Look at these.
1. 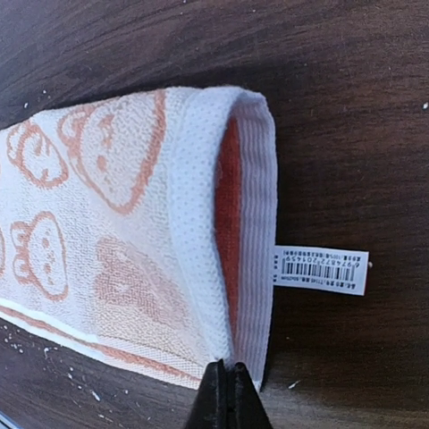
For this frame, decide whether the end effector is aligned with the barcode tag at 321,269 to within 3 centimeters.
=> Nope
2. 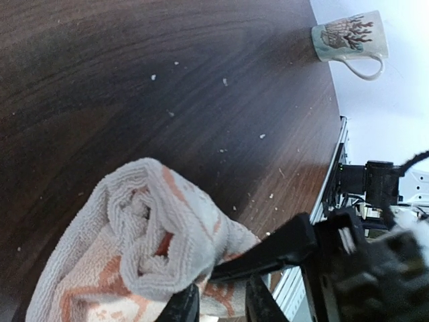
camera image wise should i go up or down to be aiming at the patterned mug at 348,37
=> Head up to aim at the patterned mug at 348,37.
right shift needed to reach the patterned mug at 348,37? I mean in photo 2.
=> Yep
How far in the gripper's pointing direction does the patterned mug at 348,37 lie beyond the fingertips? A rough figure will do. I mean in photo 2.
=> Close to 31 centimeters.
